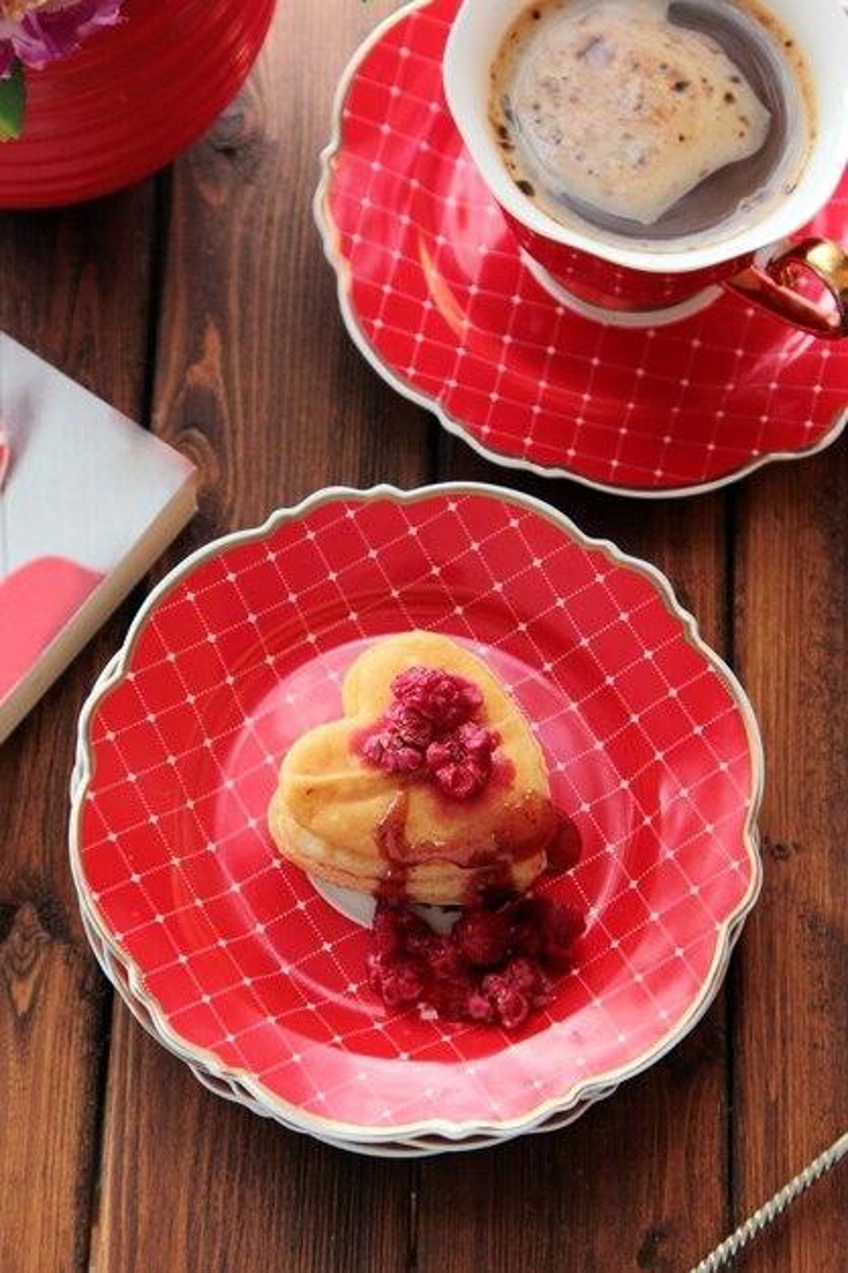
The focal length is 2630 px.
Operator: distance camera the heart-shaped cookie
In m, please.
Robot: 0.609 m
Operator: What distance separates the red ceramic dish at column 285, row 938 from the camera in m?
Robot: 0.626 m
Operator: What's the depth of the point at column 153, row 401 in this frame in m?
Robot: 0.670 m
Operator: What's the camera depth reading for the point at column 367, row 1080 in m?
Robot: 0.606 m
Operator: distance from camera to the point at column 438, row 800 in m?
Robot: 0.608 m
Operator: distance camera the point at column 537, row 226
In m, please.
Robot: 0.616 m
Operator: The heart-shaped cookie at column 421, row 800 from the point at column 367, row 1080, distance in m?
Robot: 0.066 m
